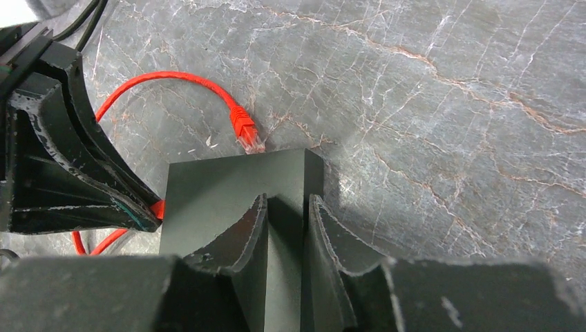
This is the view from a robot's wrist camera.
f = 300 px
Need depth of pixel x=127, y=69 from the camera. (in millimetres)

About 292 mm

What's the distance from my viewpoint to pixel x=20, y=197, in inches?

About 6 in

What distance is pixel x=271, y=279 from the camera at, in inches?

About 6 in

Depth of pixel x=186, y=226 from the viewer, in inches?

About 7 in

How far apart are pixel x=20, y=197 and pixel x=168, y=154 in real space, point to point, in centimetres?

About 10 cm

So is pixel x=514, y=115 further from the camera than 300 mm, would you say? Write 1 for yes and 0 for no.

0

